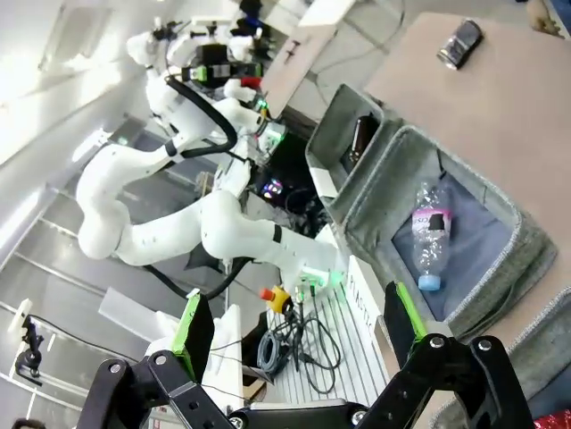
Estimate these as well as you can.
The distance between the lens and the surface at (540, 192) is thirty-five centimetres.
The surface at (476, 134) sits fifty-two centimetres from the camera.
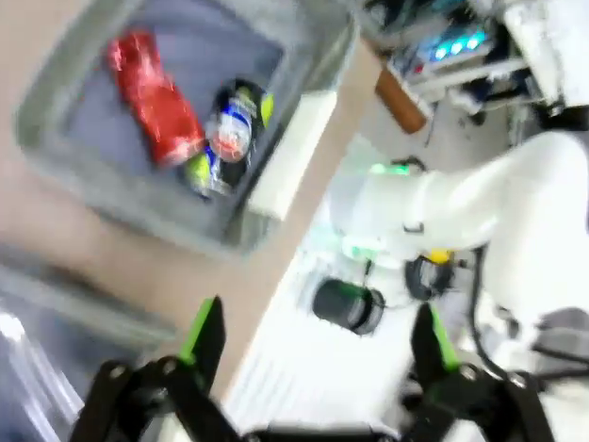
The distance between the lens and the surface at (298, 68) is forty centimetres.
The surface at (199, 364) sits ten centimetres from the camera.
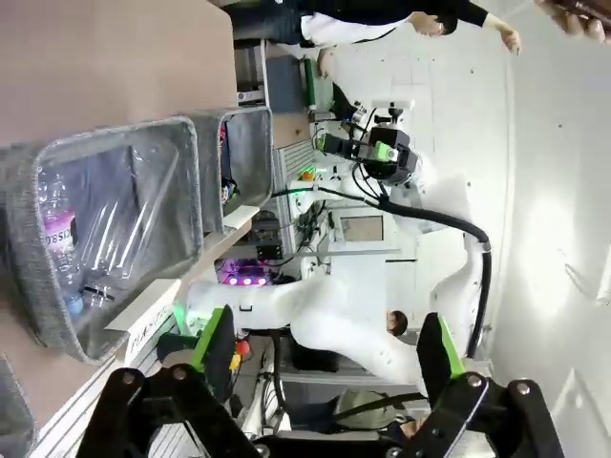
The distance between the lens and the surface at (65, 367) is thirty-two centimetres.
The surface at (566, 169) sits two hundred forty-six centimetres from the camera.
